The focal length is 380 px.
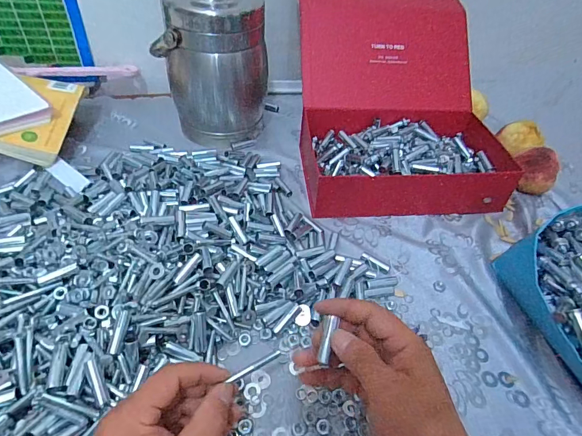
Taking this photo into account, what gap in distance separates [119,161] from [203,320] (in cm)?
32.5

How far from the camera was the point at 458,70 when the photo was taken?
2.088 feet

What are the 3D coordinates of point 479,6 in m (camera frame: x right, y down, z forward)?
(0.556, -0.623, 1.085)

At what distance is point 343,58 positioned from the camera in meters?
0.623

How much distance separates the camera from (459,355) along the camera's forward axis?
41.0cm

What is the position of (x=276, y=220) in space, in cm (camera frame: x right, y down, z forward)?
(-1.9, 0.3, 50.7)

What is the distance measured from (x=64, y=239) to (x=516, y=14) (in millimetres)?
1216

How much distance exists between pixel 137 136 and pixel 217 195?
0.820 feet

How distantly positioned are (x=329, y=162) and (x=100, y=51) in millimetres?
480

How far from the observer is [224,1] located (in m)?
0.525

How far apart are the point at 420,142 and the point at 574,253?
0.264 m

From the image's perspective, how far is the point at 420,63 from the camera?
637 mm

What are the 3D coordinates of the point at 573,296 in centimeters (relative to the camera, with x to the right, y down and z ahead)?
(28.4, 7.9, 37.1)

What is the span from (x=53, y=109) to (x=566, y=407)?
75.8 cm

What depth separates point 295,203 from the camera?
1.837 feet

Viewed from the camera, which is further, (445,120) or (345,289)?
(445,120)

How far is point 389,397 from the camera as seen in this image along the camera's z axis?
268 mm

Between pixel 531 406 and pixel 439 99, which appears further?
pixel 439 99

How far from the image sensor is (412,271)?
484mm

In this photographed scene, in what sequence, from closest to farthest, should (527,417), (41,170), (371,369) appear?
(371,369) → (527,417) → (41,170)

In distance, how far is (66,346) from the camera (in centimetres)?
35.2

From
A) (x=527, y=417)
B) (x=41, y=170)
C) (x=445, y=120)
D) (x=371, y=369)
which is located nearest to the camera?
(x=371, y=369)
